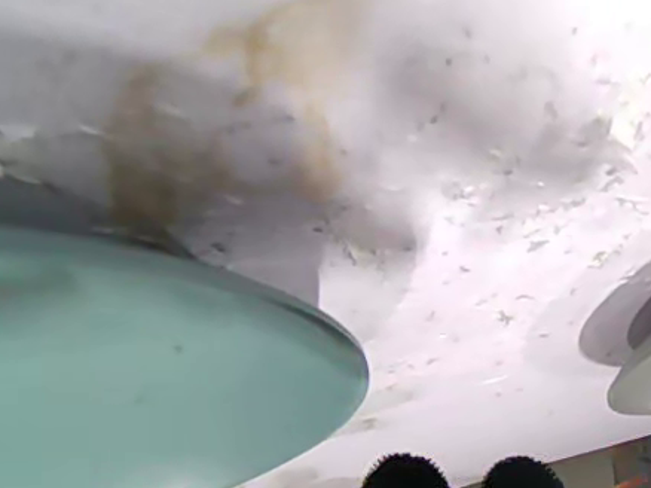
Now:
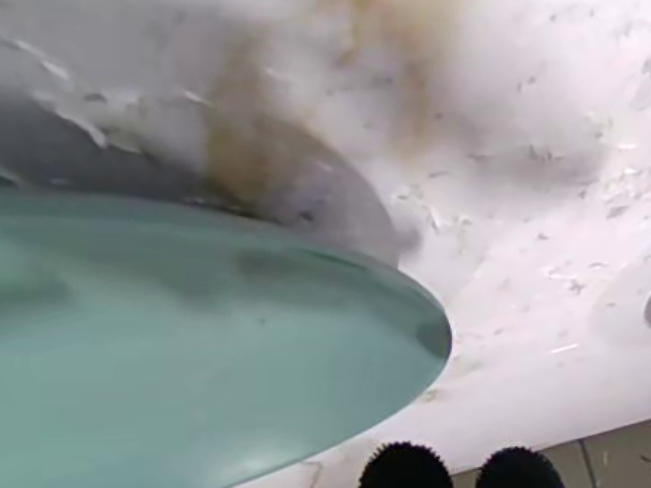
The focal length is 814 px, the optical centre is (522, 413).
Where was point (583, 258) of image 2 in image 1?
[507, 290]
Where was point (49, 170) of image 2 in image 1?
out of view
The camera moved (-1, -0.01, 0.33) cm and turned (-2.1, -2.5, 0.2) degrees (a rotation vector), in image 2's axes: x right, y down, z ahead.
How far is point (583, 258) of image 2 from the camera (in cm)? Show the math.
Same point in image 1: (507, 290)
Lens distortion: small
Corrected for the turn = (507, 290) rotated by (2.1, 2.5, -0.2) degrees = (542, 259)
Shift in x = 542 - 583 = -41 px
Pixels from centre = 542 - 522 = 20 px
Depth = (focal length · move right - pixels from centre · move ahead) / shift = (814 · (-1) - 20 · 0.33) / (-41) = (-814 - 6.6) / (-41) = -820.6 / (-41) = 20.0 cm
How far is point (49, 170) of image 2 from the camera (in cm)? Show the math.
Same point in image 1: out of view, so can't triangulate
Depth by eye ≈ 11.1 cm
